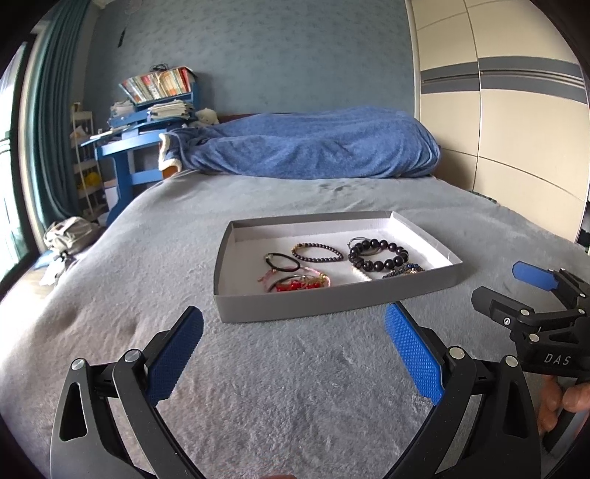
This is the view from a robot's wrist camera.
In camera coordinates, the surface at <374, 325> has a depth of 0.203 m.
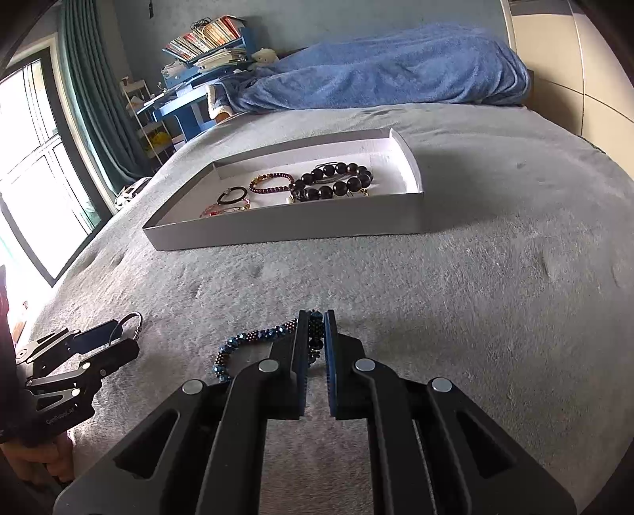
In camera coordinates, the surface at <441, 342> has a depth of 0.115 m.
